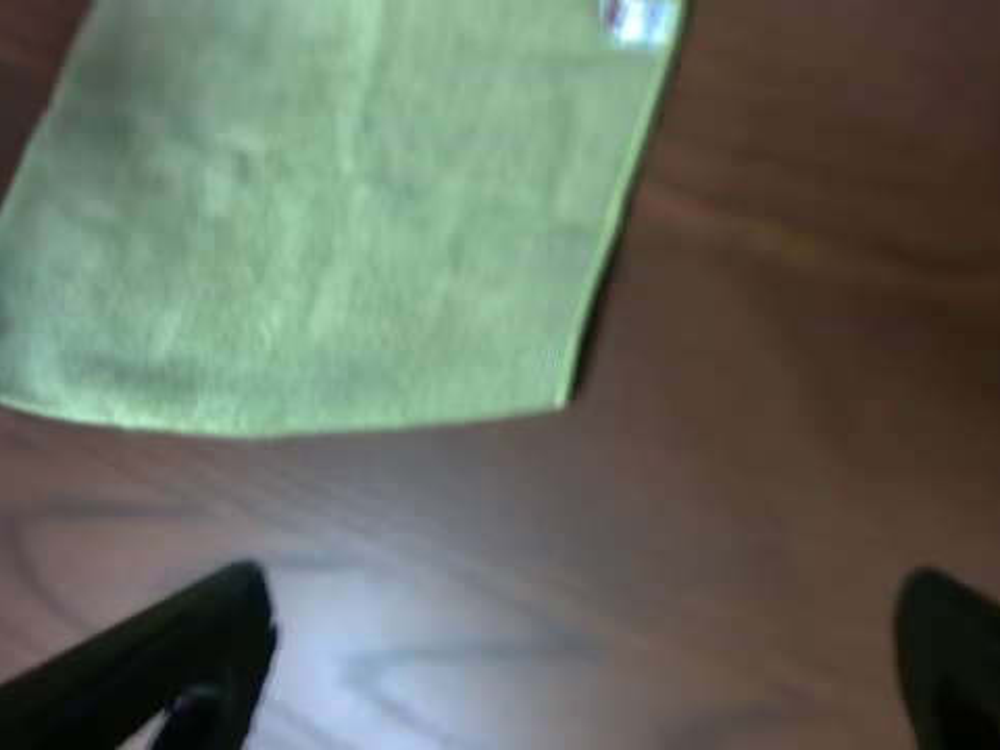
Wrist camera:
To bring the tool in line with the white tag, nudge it right.
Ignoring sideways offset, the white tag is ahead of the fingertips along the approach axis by 11.2 in.
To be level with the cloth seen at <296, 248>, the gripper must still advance 9.7 in.
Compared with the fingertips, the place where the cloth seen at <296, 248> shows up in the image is higher.
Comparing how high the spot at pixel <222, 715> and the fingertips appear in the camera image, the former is lower.
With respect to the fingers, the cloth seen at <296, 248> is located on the left.
